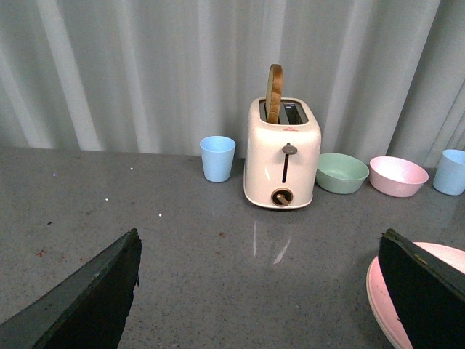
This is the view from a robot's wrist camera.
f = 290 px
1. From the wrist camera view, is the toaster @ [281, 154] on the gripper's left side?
No
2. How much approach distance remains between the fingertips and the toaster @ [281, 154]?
0.370 m
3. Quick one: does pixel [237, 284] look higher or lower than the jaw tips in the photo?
Lower
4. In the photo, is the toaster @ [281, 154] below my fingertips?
No
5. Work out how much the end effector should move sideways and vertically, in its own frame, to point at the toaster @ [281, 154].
Right: 0.075 m, down: 0.142 m
